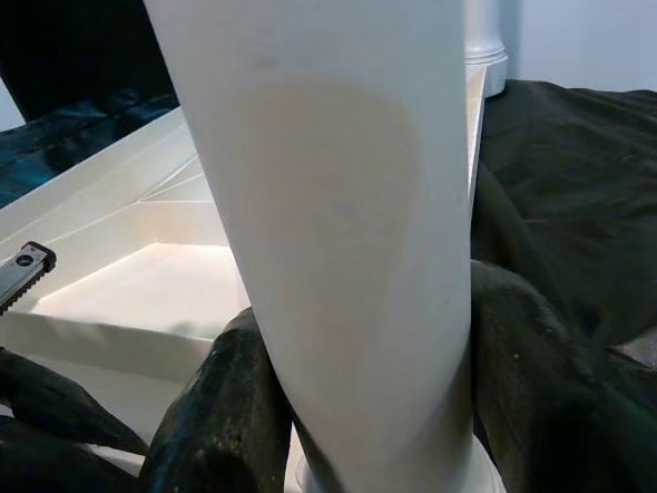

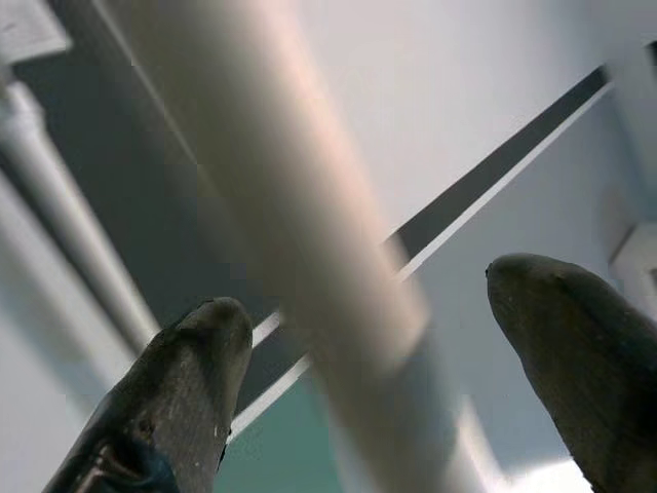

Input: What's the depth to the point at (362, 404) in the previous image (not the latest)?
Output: Approximately 0.064 m
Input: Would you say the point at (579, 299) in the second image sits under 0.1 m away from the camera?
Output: Yep
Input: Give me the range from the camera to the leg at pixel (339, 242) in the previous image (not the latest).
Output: Approximately 0.054 m
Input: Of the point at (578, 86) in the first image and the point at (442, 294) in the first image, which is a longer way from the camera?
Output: The point at (578, 86) in the first image
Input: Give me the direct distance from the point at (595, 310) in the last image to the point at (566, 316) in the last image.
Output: Approximately 0.005 m
